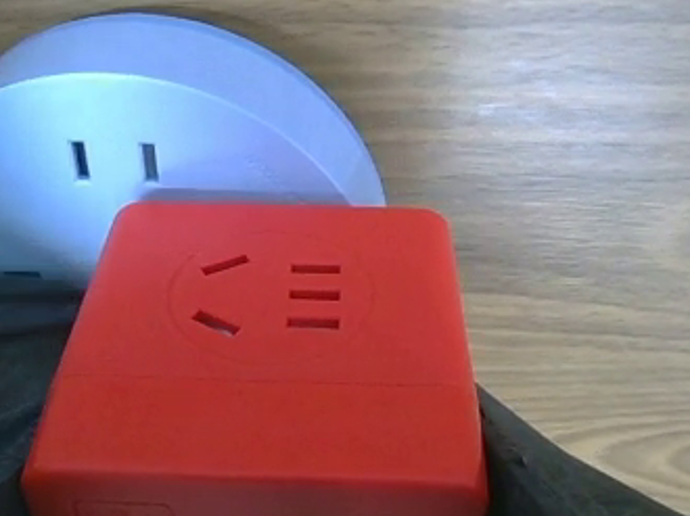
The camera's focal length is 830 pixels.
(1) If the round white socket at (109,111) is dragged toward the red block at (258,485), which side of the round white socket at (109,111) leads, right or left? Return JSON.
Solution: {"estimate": "right"}
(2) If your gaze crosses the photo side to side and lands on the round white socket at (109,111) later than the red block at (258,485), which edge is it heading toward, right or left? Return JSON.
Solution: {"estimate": "left"}
